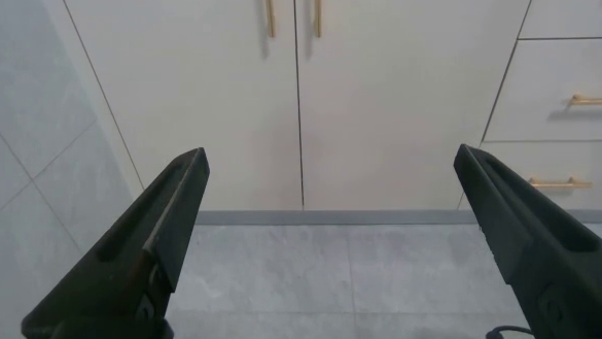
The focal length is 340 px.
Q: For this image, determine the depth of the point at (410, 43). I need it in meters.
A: It's about 0.616 m away.
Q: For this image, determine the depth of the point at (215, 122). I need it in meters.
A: It's about 0.730 m away.
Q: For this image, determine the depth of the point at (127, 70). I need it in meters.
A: It's about 0.657 m away.
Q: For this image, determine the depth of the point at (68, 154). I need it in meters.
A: It's about 0.634 m away.
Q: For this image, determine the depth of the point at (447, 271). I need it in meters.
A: It's about 0.871 m away.
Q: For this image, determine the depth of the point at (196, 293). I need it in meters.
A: It's about 0.836 m away.
